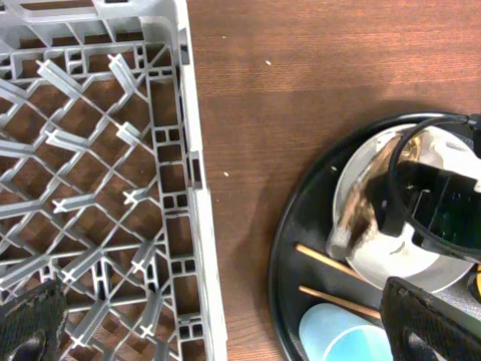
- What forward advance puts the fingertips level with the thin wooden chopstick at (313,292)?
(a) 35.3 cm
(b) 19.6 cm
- (b) 19.6 cm
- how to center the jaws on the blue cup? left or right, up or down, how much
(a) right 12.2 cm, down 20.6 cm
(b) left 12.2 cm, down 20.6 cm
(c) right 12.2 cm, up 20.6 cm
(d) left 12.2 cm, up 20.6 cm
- (a) right 12.2 cm, down 20.6 cm
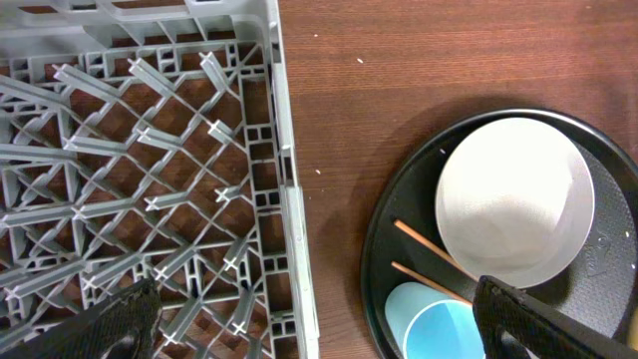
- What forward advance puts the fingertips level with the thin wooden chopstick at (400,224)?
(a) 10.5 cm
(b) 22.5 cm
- (b) 22.5 cm
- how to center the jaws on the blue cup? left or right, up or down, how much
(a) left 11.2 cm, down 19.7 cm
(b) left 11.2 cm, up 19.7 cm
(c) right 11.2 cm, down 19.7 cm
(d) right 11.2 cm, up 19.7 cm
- (c) right 11.2 cm, down 19.7 cm
